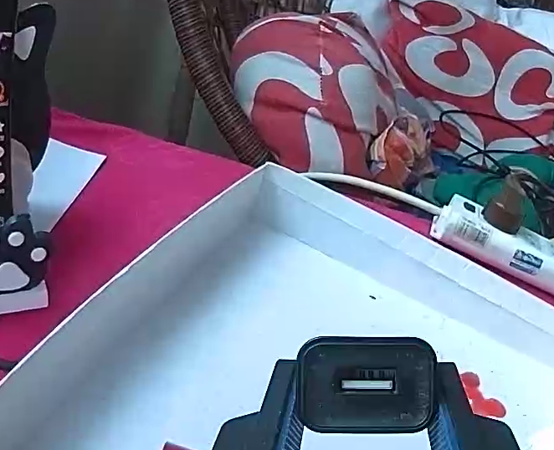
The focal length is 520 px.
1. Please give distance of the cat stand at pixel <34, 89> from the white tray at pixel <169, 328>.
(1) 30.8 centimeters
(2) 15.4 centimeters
2
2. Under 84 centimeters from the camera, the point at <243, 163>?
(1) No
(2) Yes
2
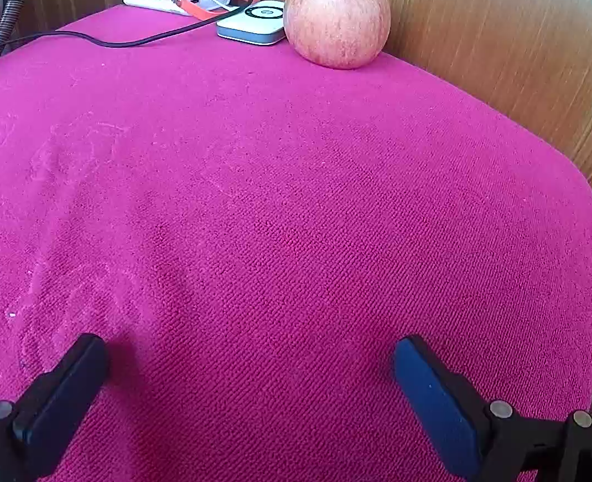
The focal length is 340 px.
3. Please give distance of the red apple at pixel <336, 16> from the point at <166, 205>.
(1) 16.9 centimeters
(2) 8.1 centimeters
1
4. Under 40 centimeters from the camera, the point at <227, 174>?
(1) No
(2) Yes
2
